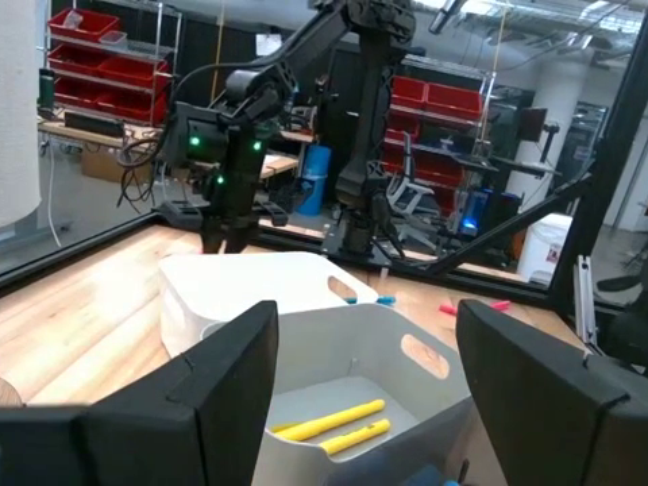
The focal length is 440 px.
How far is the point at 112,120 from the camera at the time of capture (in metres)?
2.05

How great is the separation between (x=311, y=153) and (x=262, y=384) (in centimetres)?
426.3

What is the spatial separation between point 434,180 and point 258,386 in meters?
4.57

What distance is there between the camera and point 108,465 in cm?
3.9

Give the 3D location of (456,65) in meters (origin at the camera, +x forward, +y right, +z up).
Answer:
(4.502, 1.380, 1.839)

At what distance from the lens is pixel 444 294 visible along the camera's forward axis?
2.395 ft

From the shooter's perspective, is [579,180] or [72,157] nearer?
[579,180]

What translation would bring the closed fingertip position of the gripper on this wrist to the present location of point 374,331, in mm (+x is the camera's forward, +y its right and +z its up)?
(318, 38, -66)

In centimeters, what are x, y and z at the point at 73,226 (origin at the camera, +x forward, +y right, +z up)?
(301.3, -171.6, 11.6)

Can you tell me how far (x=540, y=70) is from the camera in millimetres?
4412

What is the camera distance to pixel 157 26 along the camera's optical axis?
454.4cm

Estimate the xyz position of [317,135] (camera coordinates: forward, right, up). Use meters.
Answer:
(4.669, -0.061, 1.142)

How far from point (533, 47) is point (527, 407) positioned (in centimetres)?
521.0

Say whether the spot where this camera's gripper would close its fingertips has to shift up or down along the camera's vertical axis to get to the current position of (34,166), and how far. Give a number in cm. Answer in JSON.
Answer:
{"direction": "up", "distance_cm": 6.0}

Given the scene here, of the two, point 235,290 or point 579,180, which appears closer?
point 235,290

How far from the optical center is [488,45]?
14.574 ft

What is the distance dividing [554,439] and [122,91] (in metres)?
5.31

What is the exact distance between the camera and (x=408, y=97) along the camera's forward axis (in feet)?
14.59

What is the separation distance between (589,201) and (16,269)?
81.6 centimetres

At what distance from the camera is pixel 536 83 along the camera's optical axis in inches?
174.30

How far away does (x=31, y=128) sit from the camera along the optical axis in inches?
8.56

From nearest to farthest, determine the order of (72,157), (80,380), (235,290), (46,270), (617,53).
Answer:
(80,380) < (235,290) < (46,270) < (72,157) < (617,53)

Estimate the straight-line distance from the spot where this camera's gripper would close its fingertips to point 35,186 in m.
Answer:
0.21

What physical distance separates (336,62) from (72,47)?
2742 mm

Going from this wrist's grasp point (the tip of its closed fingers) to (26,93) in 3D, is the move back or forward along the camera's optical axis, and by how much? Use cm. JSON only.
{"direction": "forward", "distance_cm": 9.9}

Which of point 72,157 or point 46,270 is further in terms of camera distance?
point 72,157

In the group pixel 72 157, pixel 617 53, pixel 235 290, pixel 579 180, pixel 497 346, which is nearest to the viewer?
pixel 497 346
